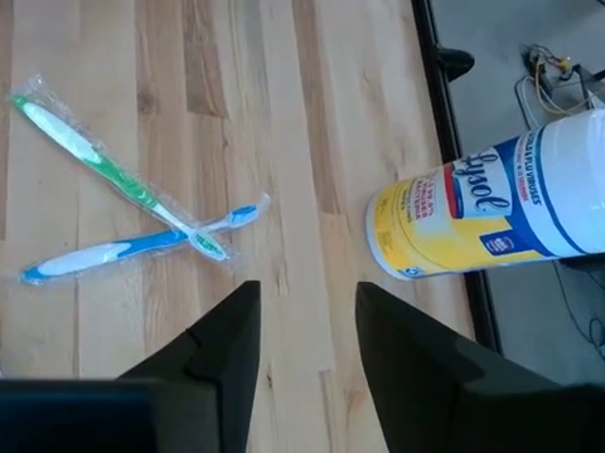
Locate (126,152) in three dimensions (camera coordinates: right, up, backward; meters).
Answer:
(-0.137, 0.057, -0.308)

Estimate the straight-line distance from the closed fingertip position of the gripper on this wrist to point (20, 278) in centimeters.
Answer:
22.9

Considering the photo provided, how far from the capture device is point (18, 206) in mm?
255

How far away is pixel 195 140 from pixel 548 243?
29.0 cm

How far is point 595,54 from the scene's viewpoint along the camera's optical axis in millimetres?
3722

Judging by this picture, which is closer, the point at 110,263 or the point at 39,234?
the point at 39,234

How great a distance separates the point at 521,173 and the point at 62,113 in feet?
1.120

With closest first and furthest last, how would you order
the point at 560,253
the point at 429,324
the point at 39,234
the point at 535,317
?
1. the point at 429,324
2. the point at 39,234
3. the point at 560,253
4. the point at 535,317

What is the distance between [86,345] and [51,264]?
0.059m

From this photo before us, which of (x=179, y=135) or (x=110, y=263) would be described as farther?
(x=179, y=135)

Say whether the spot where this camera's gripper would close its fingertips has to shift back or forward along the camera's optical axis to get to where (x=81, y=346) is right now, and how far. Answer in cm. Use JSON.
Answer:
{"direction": "forward", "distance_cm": 15.0}

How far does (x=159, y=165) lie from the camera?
0.322 meters

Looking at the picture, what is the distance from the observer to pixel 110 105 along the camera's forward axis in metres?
0.308

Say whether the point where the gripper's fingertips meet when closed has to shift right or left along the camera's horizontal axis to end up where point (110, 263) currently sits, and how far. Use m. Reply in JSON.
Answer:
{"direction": "left", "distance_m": 0.139}

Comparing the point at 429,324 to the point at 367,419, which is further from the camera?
the point at 367,419

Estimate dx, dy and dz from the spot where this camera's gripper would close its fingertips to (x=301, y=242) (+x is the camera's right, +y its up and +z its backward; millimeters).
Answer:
(-3, 4, -281)

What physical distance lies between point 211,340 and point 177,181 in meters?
0.277

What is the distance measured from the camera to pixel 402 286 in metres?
0.459

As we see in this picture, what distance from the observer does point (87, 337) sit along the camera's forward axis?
263 millimetres

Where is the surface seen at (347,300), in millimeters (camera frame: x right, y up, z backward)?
(43, -73, -408)

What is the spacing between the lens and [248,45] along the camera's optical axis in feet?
1.335

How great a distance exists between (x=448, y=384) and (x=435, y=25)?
25.40 inches

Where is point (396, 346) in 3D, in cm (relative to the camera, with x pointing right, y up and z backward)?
(1.8, -2.3, -8.0)

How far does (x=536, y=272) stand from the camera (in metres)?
2.428

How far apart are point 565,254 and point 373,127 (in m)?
0.245

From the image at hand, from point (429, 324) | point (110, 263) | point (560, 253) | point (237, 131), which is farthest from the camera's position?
point (237, 131)

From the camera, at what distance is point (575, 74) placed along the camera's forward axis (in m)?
3.279
